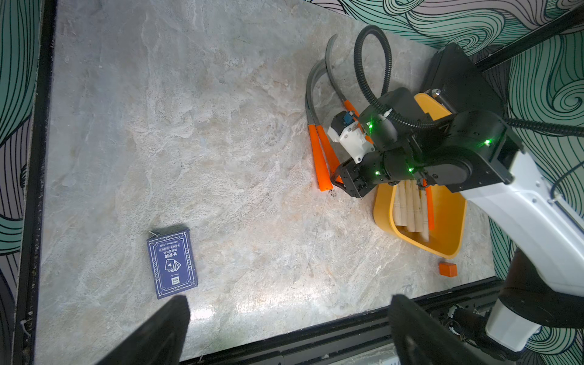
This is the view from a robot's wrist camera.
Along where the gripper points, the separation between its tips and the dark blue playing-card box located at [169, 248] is 19.2 cm.
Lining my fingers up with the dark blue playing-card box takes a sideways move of 19.3 cm left.
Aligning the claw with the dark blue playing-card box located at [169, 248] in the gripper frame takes 19.3 cm left and 14.8 cm down.
